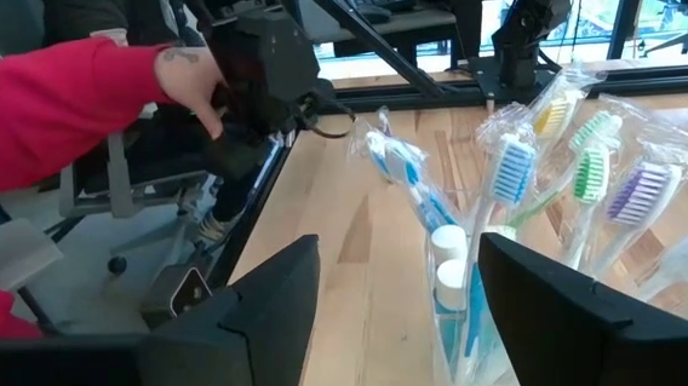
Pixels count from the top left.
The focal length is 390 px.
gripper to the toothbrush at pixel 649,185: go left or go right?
Right
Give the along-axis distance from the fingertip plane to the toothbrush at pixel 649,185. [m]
Around 0.051 meters
